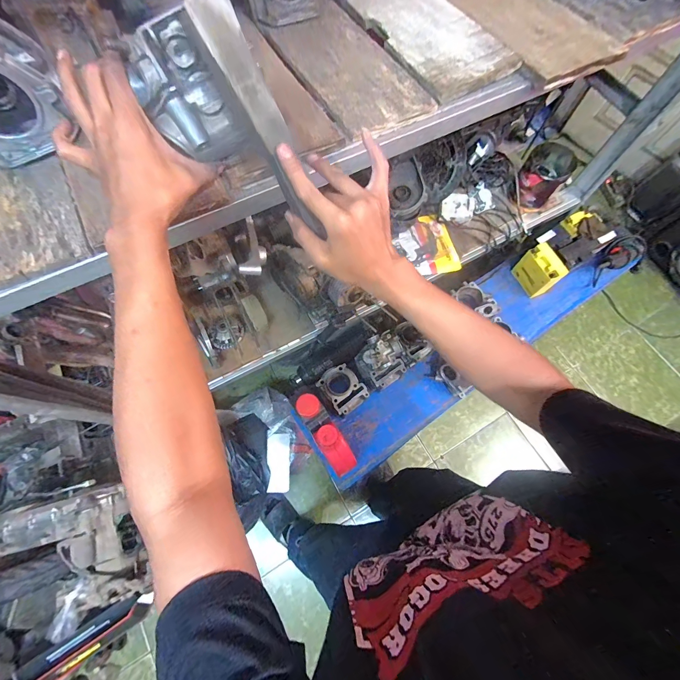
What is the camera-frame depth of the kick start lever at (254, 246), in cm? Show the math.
Edges: (251, 216), (242, 275)
Real span across the line of sight ≈ 15.1 cm
Apparent span = √((251 − 242)² + (275 − 216)²) = 60 px
Focal length ≈ 320 px
Depth = focal length × real span ÷ apparent span = 320 × 15.1 ÷ 60 = 80.5 cm
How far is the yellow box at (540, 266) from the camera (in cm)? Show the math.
Edges: (520, 285), (558, 256)
Real span across the line of sight ≈ 15.3 cm
Apparent span = √((558 − 520)² + (285 − 256)²) = 48 px
Depth = focal length × real span ÷ apparent span = 320 × 15.3 ÷ 48 = 102.0 cm
